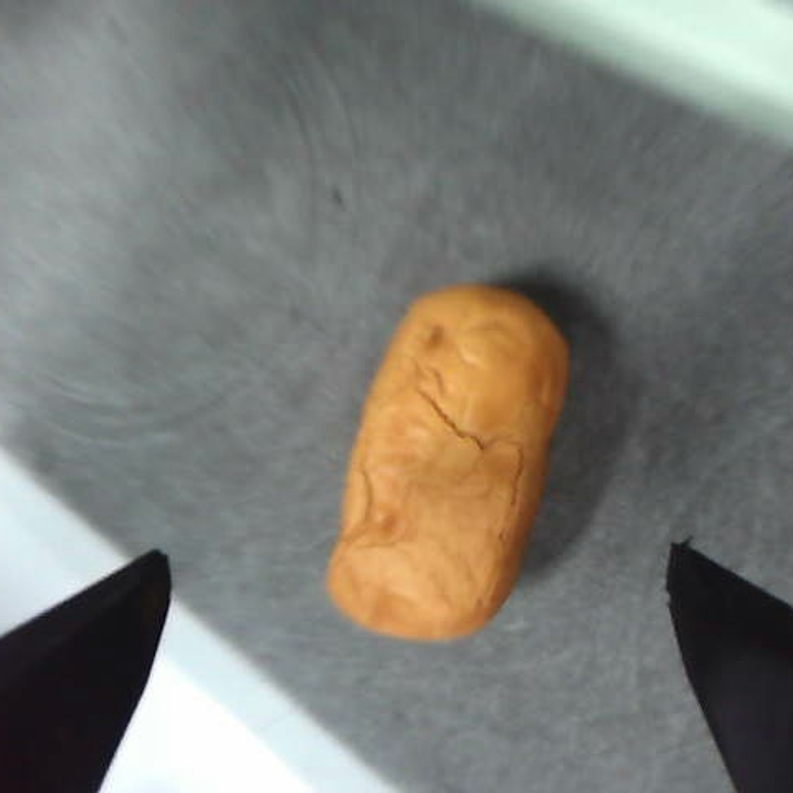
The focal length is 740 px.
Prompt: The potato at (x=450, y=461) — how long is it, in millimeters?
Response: 90 mm

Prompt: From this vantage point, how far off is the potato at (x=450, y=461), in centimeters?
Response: 17.2 cm

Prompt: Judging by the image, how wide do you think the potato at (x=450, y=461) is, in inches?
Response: 1.8 in

